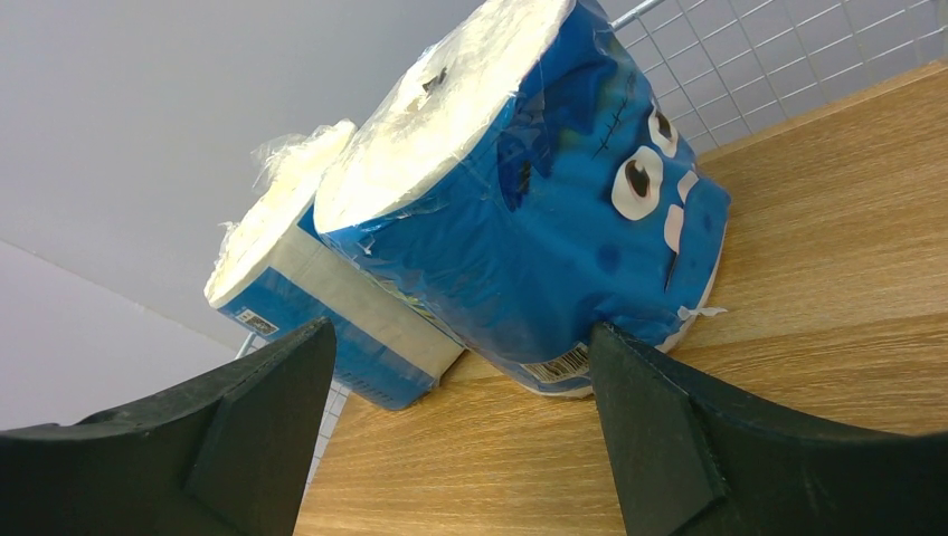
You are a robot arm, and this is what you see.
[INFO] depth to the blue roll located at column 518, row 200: 11.6 cm
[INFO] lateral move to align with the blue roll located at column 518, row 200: right 1.4 cm
